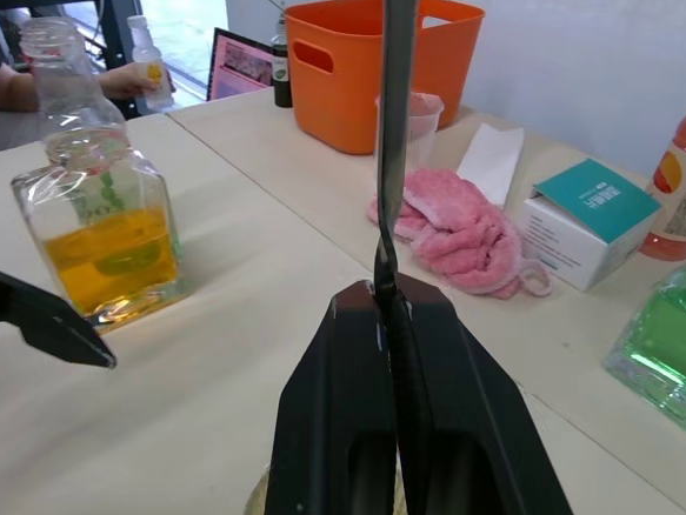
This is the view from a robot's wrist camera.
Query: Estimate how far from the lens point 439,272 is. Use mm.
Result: 404 mm
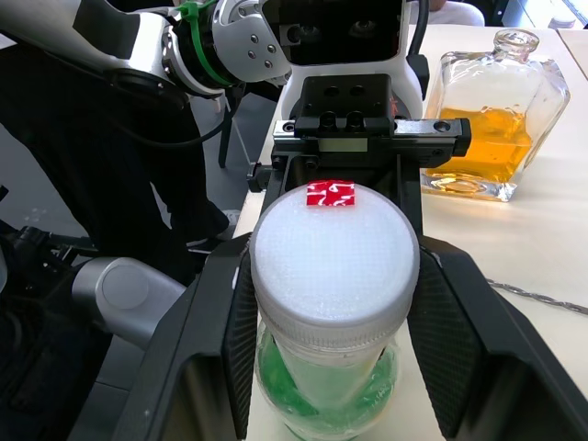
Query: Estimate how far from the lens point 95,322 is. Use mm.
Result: 377 mm
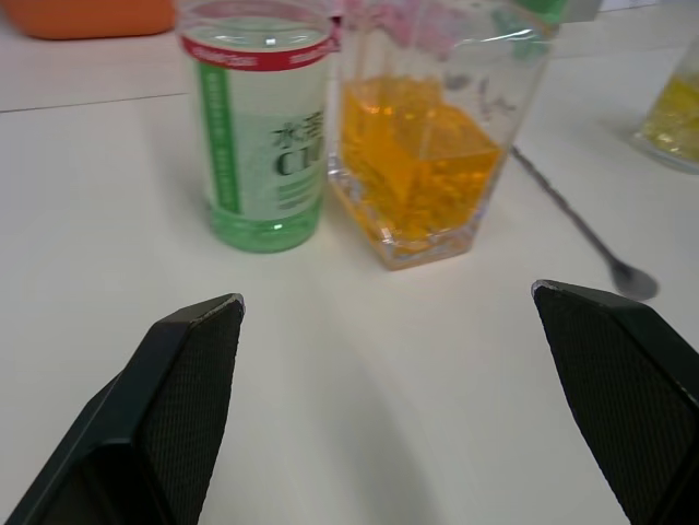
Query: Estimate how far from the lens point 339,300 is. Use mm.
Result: 208 mm
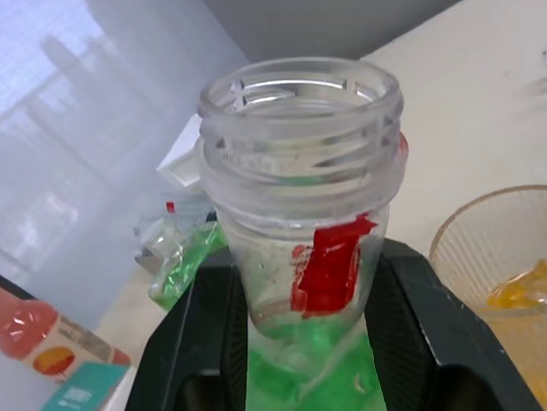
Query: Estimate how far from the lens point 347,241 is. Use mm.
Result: 66 mm
